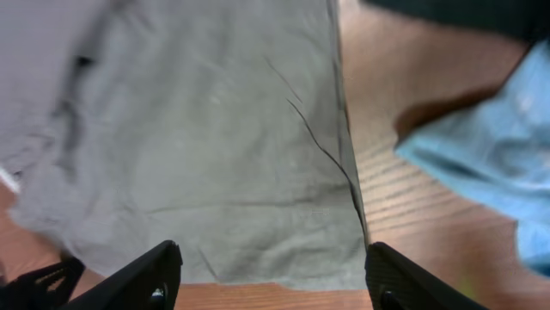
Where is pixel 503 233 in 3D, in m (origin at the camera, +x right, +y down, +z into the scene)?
(0.160, 0.055, 0.191)

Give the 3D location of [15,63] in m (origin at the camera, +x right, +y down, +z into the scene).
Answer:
(-0.259, -0.091, 0.279)

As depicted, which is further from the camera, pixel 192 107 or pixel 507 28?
pixel 192 107

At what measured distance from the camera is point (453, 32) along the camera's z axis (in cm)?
14.6

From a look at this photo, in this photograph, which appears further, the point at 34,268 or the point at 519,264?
the point at 34,268

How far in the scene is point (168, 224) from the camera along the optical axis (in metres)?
0.326

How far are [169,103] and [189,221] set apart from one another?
139 mm

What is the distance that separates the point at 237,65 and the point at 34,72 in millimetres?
228

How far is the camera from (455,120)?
158mm

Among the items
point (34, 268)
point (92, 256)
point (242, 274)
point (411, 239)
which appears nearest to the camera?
point (411, 239)

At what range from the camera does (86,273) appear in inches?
19.42

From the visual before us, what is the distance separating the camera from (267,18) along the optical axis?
17.5 centimetres

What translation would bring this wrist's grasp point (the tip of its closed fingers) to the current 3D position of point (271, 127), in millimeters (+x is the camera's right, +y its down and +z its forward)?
(0, -55, 119)

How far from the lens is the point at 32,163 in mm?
367

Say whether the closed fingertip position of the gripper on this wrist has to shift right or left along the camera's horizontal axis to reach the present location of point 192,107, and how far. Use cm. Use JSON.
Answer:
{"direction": "left", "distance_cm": 6.6}

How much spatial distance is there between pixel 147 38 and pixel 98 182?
207 millimetres

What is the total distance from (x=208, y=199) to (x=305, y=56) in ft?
0.561

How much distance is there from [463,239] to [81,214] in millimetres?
453

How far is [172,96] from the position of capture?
9.09 inches

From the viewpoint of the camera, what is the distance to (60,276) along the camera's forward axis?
1.414ft

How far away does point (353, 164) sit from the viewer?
0.672 feet

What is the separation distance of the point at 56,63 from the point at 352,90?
271 millimetres

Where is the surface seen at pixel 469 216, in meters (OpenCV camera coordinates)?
(0.138, 0.044, 0.193)

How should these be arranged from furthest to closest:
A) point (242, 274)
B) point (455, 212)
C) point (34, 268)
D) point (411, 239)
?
point (34, 268) > point (242, 274) > point (411, 239) > point (455, 212)

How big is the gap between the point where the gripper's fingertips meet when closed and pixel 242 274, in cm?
25.5

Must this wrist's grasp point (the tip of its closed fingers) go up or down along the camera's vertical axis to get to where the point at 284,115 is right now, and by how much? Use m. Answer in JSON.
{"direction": "up", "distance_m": 0.063}
